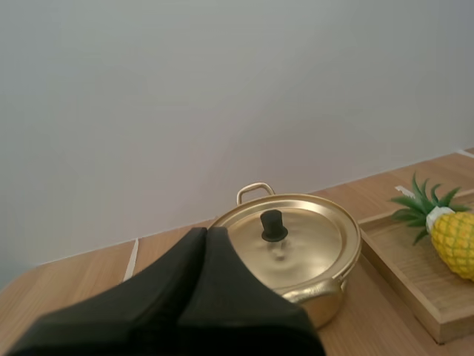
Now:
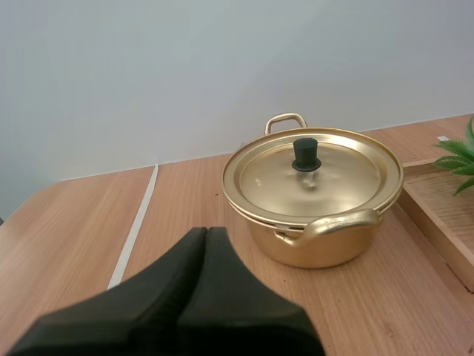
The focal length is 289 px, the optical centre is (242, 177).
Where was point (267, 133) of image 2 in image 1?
[239, 204]
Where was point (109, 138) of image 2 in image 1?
[88, 217]
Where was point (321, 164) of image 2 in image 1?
[287, 232]
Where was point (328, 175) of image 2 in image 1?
[295, 243]
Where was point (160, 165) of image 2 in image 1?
[140, 239]
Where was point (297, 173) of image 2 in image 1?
[267, 243]
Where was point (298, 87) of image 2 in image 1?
[265, 155]
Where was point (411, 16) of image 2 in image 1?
[352, 89]
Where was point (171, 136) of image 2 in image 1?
[149, 209]
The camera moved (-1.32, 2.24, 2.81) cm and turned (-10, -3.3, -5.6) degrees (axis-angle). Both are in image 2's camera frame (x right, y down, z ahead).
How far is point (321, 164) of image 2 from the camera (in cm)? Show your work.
Same point in image 1: (287, 232)
Lens distortion: small
Corrected for the turn = (287, 232) rotated by (10, 3.3, 5.6) degrees = (300, 186)
Parallax in y = 186 - 164 = 22 px
Pixels from centre = 186 - 177 = 9 px
Depth = (focal length * move down - pixels from centre * move ahead) / parallax = (289 * 2.24 - 9 * 2.81) / 22 = (647.36 - 25.29) / 22 = 622.07 / 22 = 28.3 cm
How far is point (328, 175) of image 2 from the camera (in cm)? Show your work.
Same point in image 1: (295, 243)
Lens distortion: small
Corrected for the turn = (295, 243) rotated by (10, 3.3, 5.6) degrees = (307, 198)
Parallax in y = 198 - 175 = 23 px
Pixels from centre = 198 - 177 = 21 px
Depth = (focal length * move down - pixels from centre * move ahead) / parallax = (289 * 2.24 - 21 * 2.81) / 23 = (647.36 - 59.01) / 23 = 588.35 / 23 = 25.6 cm
